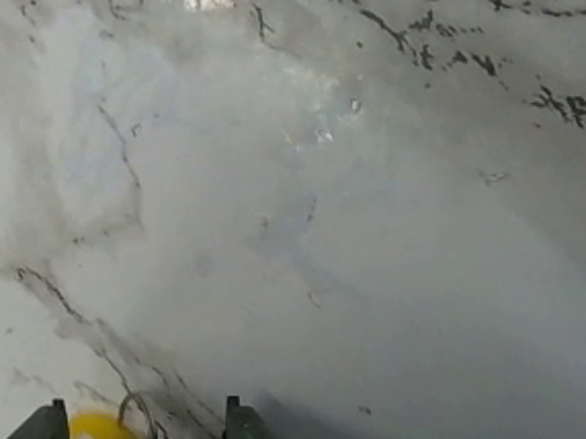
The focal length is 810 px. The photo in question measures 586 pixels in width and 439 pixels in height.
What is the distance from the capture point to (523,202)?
12.1 centimetres

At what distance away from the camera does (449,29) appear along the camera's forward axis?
0.119m

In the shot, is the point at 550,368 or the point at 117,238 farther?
the point at 117,238

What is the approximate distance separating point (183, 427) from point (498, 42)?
0.301 ft

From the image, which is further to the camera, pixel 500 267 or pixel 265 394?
pixel 265 394

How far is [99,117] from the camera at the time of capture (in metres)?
0.148

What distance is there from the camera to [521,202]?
12.1 centimetres

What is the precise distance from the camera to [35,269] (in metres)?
0.165

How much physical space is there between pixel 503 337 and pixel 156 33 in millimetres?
75

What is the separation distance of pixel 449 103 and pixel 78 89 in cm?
6.8

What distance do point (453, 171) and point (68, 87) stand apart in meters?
0.072

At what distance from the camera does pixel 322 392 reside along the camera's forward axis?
14.3 cm

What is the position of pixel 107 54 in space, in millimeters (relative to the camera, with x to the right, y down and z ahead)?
(-33, -29, 144)

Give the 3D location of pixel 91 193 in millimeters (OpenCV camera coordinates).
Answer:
(-39, -5, 153)

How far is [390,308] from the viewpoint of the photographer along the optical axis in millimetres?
133

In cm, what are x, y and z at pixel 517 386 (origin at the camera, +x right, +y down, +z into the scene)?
(3.4, 2.6, 12.8)

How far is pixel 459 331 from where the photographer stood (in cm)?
12.9

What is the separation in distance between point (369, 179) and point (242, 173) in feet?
0.073

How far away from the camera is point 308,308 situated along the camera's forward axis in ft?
0.458

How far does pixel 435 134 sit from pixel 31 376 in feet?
0.344
